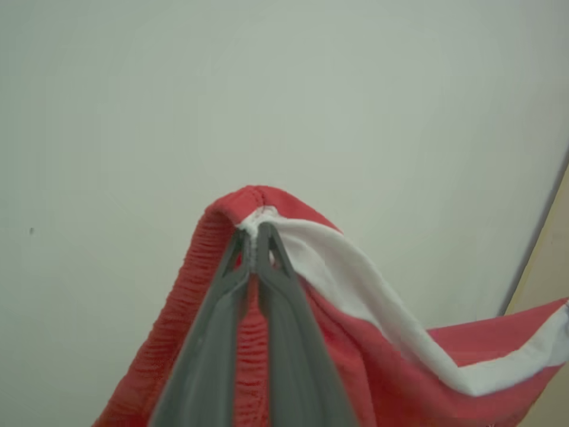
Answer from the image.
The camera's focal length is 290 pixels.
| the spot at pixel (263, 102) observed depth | 46.8cm |
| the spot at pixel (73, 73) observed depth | 33.8cm |
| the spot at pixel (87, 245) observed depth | 36.7cm |
